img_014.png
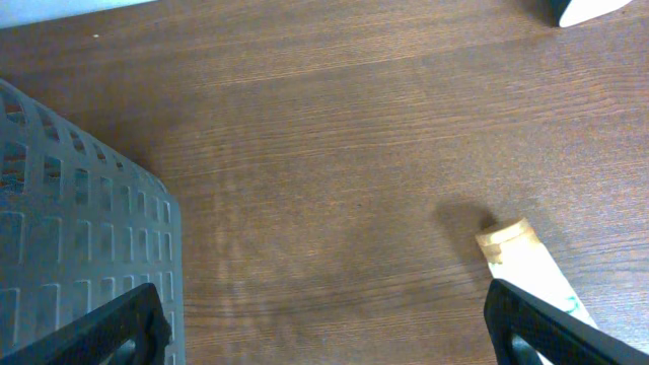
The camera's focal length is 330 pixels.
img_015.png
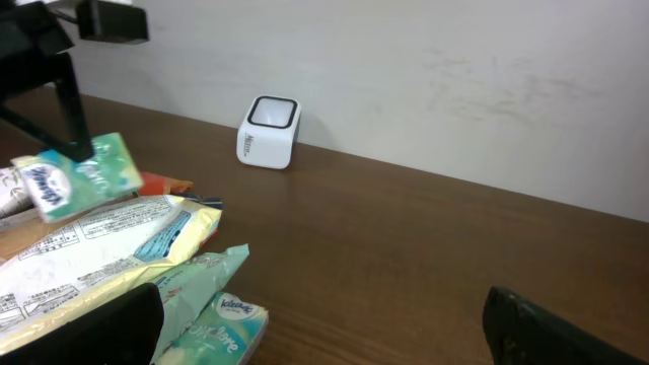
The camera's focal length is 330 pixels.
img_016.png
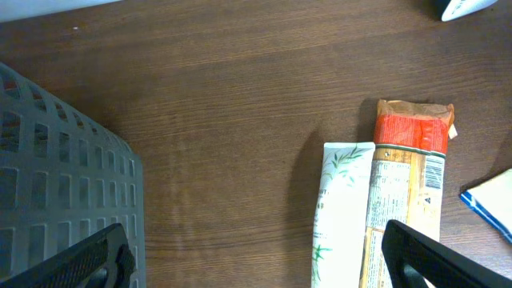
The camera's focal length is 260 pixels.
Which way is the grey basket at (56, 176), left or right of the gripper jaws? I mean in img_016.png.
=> Left
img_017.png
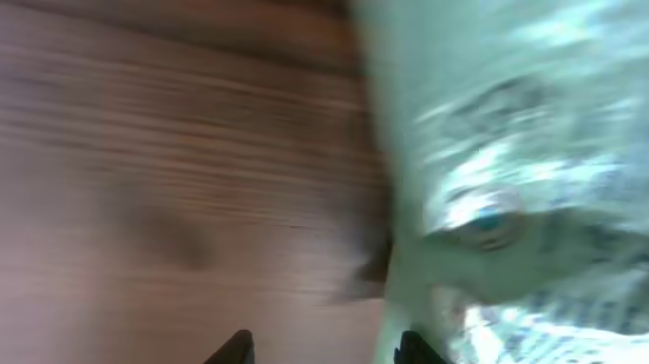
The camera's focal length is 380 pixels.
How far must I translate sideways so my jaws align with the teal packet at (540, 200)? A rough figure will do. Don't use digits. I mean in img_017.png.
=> Right: forty-six millimetres
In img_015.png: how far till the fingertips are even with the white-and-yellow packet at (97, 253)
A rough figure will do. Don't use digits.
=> One hundred sixty-five millimetres
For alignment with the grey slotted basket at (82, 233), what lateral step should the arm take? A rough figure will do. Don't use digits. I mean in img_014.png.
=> Left: one hundred fifty-three millimetres
